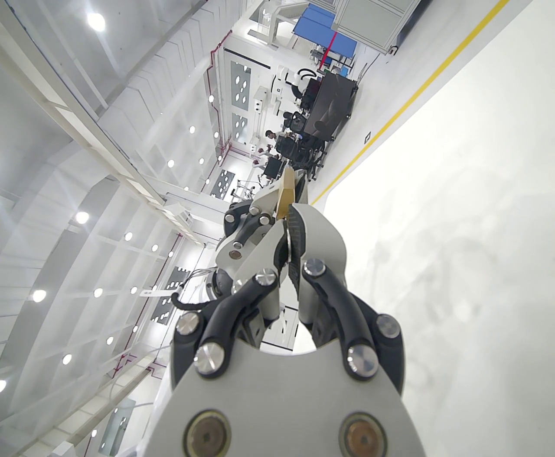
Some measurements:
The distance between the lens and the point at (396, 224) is 12.0 in.
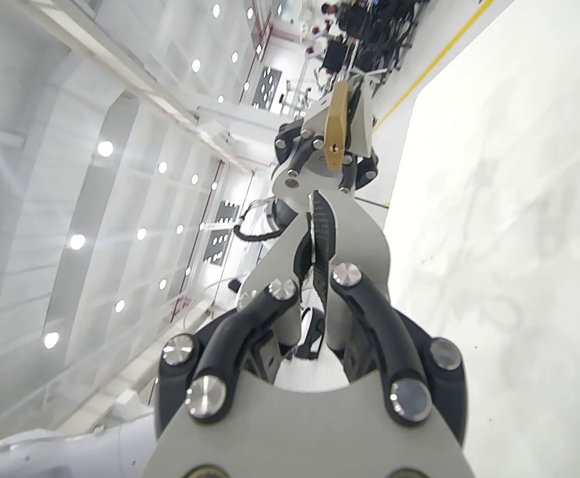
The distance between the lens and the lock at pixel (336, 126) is 6.6 in.
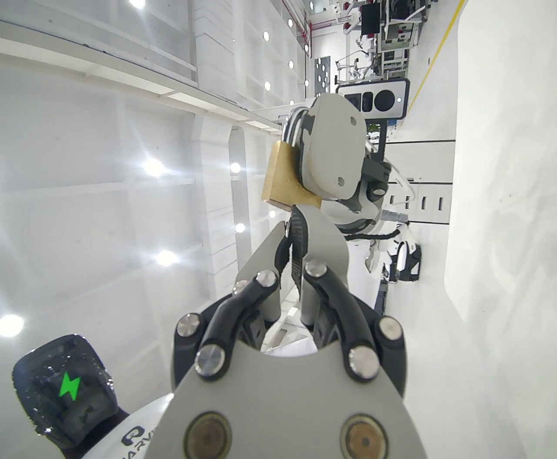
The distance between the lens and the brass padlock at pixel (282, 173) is 4.6 in.
